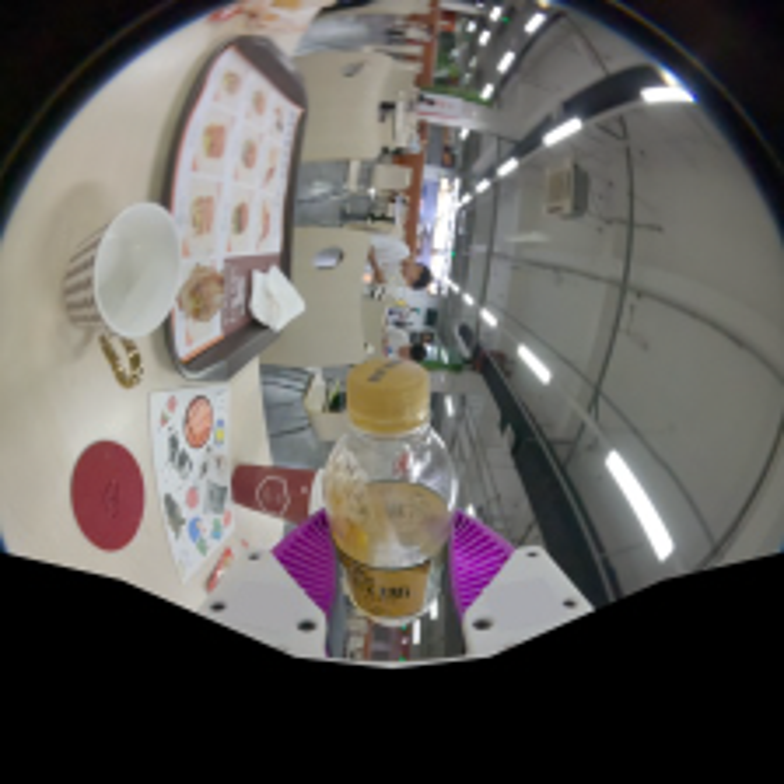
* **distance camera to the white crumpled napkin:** 15 in.
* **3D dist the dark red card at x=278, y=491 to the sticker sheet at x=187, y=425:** 6 in.
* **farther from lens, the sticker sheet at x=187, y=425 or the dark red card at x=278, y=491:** The dark red card.
